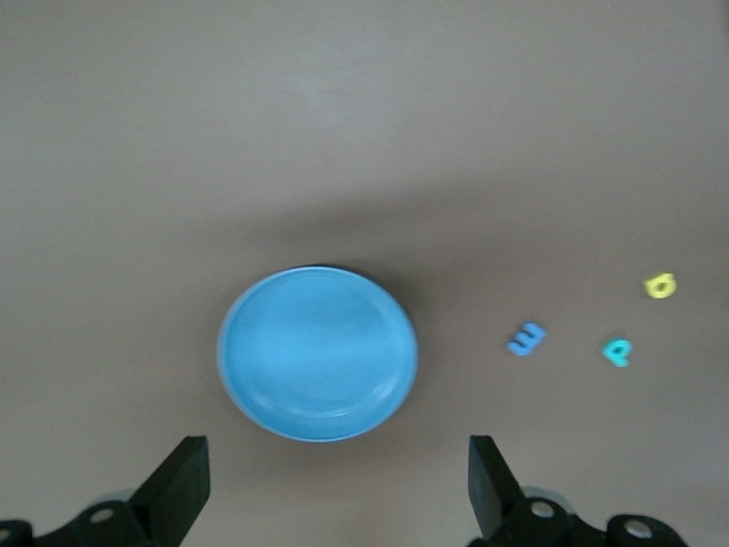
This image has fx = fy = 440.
### Would you say the spot at (x=145, y=153) sits under 210 millimetres away from the camera?
No.

### Depth ordering question: the spot at (x=485, y=516) in front of the blue plate at (x=318, y=354) relative to the camera?
Yes.

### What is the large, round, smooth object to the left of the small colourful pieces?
It is a plate.

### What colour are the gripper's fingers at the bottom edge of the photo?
The gripper's fingers are black.

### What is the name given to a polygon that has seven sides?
A polygon with seven sides is called a heptagon.

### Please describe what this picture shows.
The picture shows a round blue plate and three small, colourful character-shaped pieces on a plain greyish surface, with two black gripper fingers at the bottom edge.

### Estimate, in the real 3D scene, the distance from the blue plate at (x=318, y=354) to the spot at (x=674, y=75).
435 millimetres.

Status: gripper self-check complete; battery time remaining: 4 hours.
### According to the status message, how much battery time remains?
4 hours.

